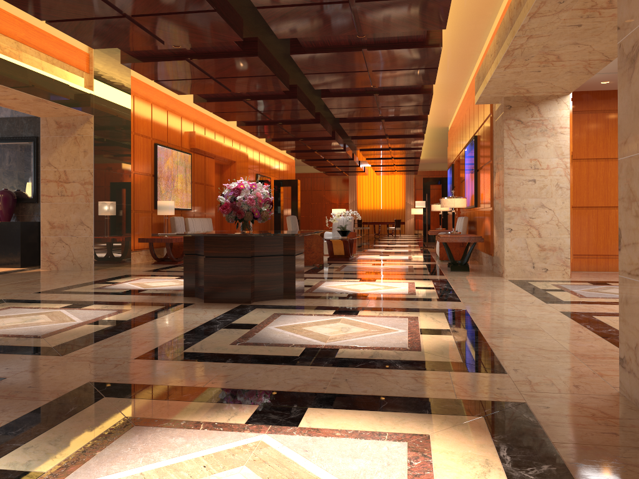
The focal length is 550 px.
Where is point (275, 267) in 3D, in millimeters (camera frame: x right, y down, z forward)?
(-487, 552, 6124)

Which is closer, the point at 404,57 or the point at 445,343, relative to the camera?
the point at 445,343

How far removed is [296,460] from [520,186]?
7129 millimetres

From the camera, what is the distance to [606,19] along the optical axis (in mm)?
5121

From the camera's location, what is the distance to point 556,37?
563cm

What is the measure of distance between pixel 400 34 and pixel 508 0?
1.74 m

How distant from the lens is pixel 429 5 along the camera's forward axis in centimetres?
618

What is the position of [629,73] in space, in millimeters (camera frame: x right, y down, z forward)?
(1511, -700, 2697)

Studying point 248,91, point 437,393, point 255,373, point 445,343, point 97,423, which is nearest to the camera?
point 97,423

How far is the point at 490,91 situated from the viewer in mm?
8037

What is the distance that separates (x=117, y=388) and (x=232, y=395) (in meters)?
0.63

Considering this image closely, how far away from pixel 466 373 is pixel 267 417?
1.28 metres

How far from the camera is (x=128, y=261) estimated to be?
10951 millimetres

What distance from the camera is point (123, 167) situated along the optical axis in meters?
10.8

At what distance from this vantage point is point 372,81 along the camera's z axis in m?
9.70

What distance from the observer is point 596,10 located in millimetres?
4890

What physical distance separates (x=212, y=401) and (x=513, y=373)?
1.70 m

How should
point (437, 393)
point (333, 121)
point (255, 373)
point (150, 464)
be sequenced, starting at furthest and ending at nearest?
point (333, 121) > point (255, 373) > point (437, 393) > point (150, 464)

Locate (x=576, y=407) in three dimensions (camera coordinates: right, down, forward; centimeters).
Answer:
(121, 90, 260)

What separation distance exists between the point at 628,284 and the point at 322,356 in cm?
183

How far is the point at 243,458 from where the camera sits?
206 centimetres

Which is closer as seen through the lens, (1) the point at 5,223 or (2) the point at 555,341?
(2) the point at 555,341
